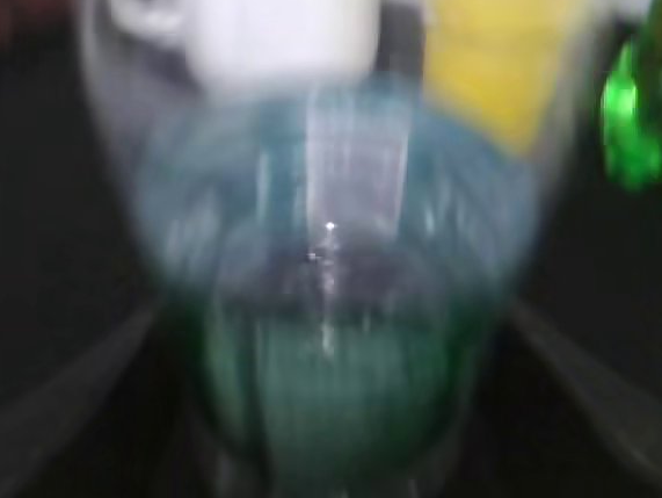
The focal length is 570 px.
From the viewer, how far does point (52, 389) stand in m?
0.08

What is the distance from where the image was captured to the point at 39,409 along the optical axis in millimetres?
77

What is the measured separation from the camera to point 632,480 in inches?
2.64

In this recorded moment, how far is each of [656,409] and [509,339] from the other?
0.088 feet

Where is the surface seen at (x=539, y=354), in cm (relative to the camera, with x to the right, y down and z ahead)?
(3.2, 1.6, 9.0)

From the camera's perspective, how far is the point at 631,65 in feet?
0.54

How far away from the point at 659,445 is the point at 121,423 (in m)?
0.07

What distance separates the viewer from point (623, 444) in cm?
7.0

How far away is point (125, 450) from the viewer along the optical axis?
90 millimetres

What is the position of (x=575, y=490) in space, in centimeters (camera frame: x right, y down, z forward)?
(3.3, 3.3, 8.0)

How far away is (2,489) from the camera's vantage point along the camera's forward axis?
0.207ft

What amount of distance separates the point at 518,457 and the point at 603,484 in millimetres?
25

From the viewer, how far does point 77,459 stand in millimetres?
75

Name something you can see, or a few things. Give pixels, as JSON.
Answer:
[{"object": "cestbon", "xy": [334, 309]}]
